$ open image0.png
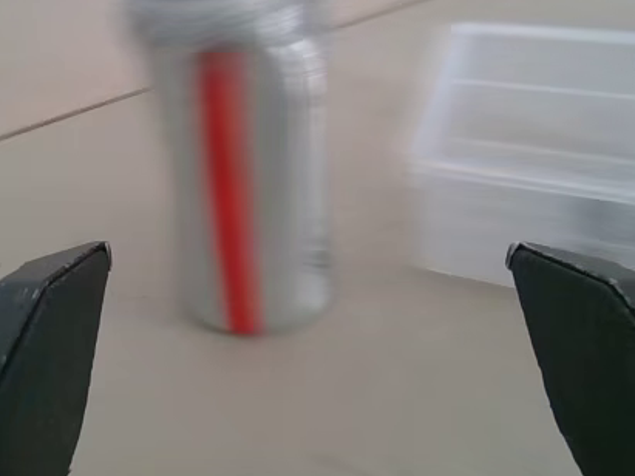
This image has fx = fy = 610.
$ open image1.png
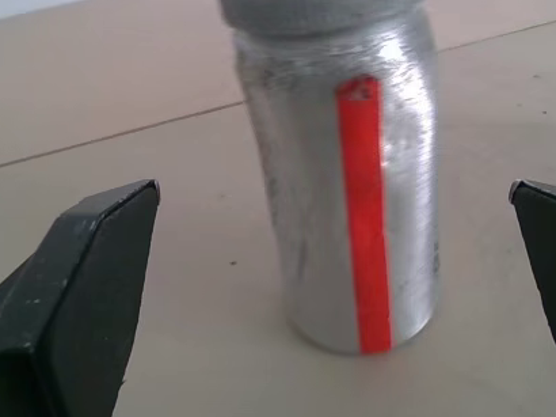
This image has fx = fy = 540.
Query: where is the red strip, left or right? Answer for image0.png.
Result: left
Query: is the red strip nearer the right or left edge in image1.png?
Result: right
